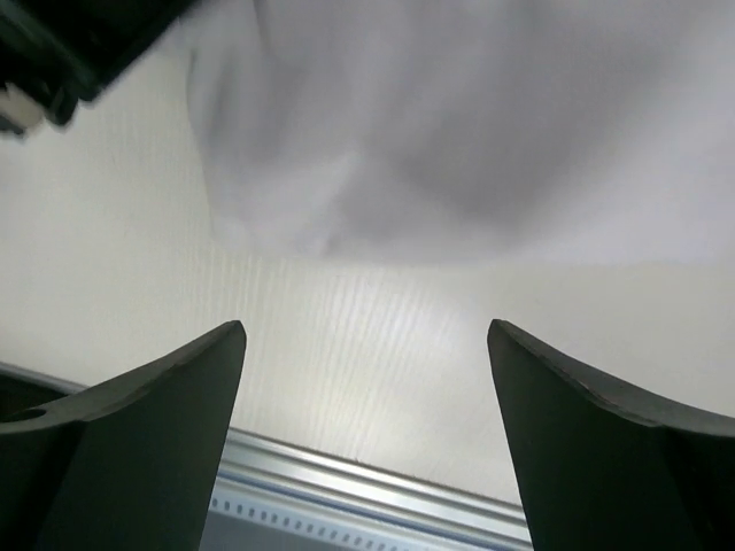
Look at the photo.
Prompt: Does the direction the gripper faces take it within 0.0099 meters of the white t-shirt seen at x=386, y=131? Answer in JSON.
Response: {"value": false}

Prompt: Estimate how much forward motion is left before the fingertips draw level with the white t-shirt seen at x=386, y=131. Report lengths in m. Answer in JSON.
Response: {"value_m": 0.090}

